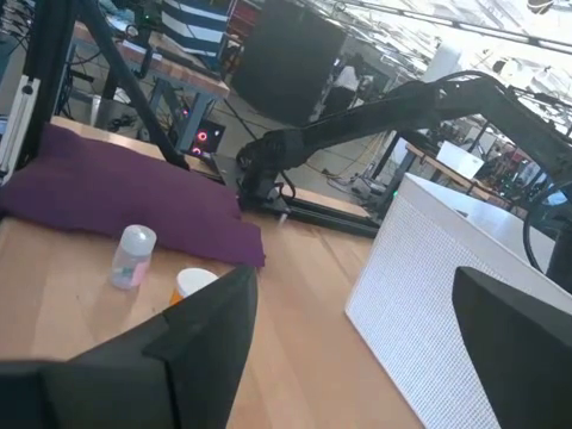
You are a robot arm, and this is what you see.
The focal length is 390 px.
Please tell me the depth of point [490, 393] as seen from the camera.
About 3.2 in.
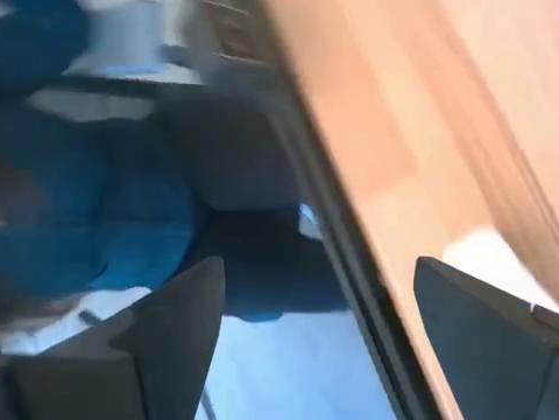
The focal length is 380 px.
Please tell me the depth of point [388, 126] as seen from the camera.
About 8.4 in.
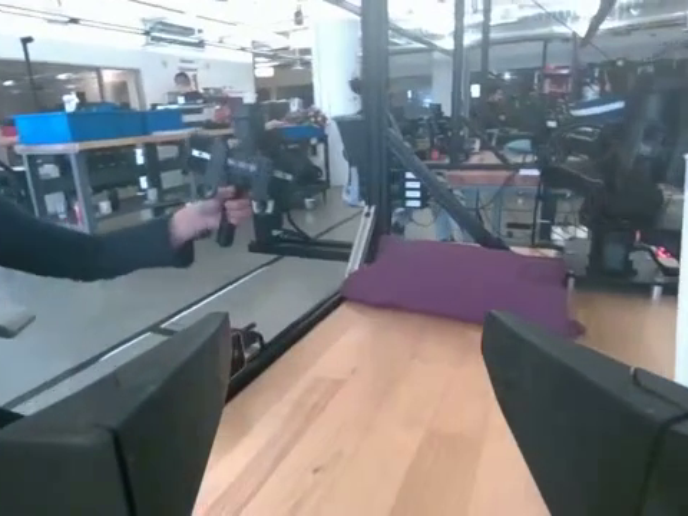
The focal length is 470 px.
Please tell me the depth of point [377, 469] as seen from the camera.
About 14.1 in.
